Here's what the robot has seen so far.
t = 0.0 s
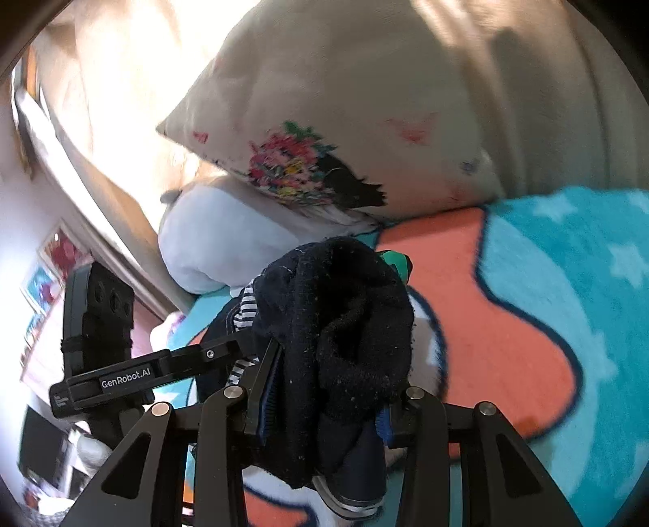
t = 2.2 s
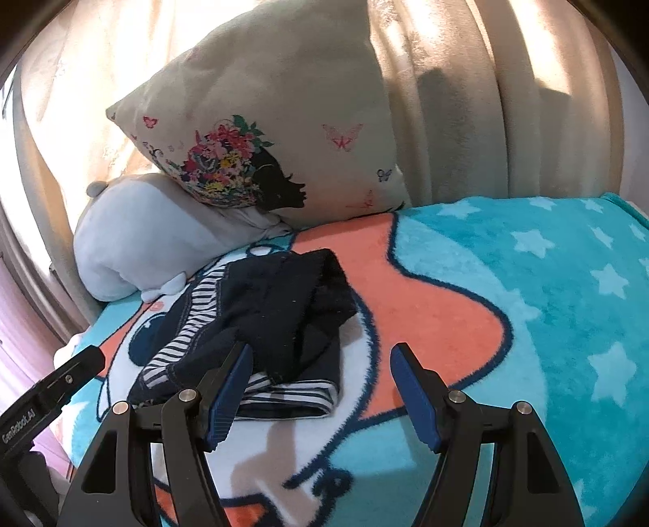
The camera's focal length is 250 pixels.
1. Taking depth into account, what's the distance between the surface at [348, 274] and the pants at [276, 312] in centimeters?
I'd say 10.4 cm.
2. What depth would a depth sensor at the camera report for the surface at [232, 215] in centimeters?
Roughly 34.2 cm from the viewpoint.
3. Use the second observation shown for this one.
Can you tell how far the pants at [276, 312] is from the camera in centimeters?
About 16.2 cm.
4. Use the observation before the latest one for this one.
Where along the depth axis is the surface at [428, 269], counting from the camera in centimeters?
Looks like 22.6 cm.
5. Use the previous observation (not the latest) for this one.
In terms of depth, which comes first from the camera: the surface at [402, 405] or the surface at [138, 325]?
Going with the surface at [402, 405].
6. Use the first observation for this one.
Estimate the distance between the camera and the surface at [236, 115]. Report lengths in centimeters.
I'd estimate 19.8 cm.
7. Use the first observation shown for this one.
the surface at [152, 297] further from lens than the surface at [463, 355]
yes
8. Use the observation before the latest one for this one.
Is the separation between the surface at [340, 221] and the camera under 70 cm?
yes
